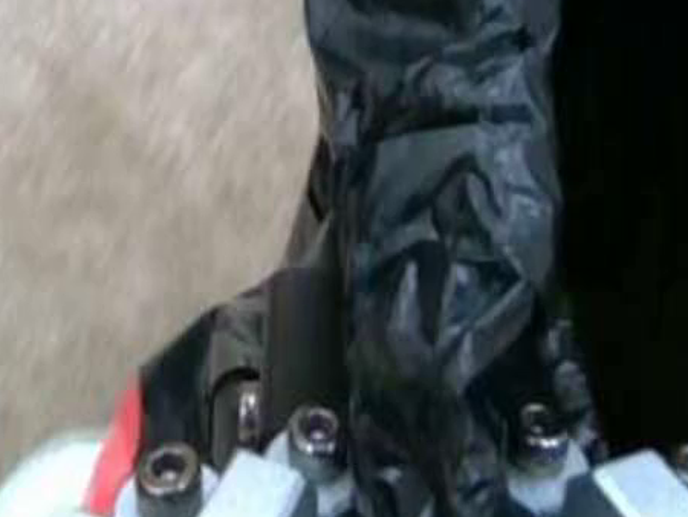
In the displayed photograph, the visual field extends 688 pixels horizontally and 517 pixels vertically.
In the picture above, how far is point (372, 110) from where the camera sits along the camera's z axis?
10.9cm

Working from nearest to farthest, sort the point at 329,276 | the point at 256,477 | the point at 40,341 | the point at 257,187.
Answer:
the point at 256,477, the point at 329,276, the point at 40,341, the point at 257,187

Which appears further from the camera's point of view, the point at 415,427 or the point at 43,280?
the point at 43,280

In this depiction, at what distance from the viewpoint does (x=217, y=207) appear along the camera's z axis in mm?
448

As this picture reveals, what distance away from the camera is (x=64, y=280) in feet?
1.338

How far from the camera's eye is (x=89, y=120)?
0.450 metres

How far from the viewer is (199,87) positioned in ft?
1.568

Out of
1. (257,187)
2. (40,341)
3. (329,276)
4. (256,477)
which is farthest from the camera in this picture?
(257,187)

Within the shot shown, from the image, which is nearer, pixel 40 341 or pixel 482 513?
pixel 482 513

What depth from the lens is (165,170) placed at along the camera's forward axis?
44.9 centimetres

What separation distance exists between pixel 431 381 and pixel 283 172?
14.97 inches

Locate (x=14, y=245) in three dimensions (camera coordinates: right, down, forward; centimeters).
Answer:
(-18.4, -0.6, 40.9)

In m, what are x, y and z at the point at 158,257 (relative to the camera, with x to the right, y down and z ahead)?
(-0.107, 0.000, 0.426)

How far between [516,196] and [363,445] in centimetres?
3.2

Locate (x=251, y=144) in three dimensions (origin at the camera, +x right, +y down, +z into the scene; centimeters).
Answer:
(-5.8, -5.4, 47.0)

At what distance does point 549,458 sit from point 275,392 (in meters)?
0.037

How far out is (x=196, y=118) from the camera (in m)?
0.469

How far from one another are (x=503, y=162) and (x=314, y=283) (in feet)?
0.104

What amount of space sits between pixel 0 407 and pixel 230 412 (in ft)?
0.997

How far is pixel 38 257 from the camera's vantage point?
16.10 inches

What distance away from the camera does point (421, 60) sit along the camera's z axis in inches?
4.27

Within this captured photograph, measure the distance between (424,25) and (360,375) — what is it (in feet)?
0.130

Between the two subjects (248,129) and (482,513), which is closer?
(482,513)
